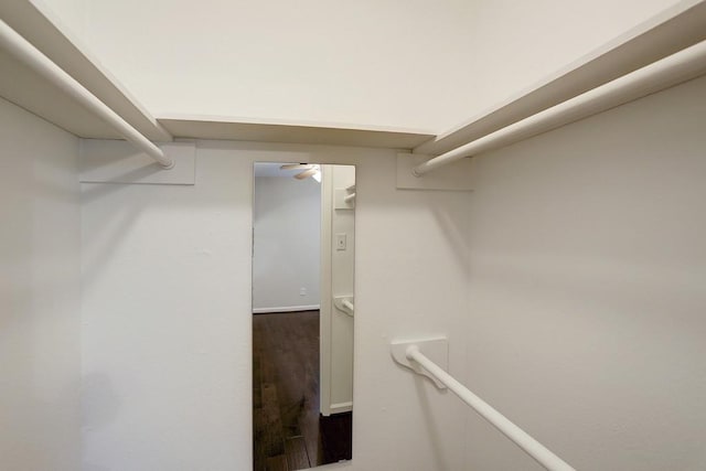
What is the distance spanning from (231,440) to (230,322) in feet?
1.20

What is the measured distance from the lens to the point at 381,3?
98 cm

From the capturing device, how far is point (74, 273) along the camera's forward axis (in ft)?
2.52

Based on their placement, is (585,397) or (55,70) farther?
(585,397)

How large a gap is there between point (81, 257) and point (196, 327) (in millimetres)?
363

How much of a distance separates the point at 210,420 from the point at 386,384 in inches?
22.6

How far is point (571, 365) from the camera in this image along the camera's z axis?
2.27 feet

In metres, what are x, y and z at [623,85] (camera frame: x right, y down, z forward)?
(0.39, -0.21, 0.41)

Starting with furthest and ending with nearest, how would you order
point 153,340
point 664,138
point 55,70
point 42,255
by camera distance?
point 153,340 > point 42,255 > point 664,138 > point 55,70

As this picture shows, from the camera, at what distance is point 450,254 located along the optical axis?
1.05 m

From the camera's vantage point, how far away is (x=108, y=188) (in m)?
0.81

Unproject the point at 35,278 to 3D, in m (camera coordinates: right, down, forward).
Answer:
(-0.71, 0.10, 0.64)

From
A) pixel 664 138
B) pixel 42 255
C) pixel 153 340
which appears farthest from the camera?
pixel 153 340

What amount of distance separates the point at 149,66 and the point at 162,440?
1.11 metres

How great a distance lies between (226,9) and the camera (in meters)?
0.87

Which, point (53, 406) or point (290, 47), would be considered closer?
point (53, 406)

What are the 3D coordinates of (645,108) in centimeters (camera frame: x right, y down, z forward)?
(57, -25, 56)

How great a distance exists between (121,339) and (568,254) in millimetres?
1234

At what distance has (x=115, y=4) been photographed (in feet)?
2.67

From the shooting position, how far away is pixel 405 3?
1.01 m

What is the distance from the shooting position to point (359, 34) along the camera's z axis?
3.17ft

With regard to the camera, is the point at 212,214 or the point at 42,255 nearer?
the point at 42,255

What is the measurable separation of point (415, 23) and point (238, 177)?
0.82 meters
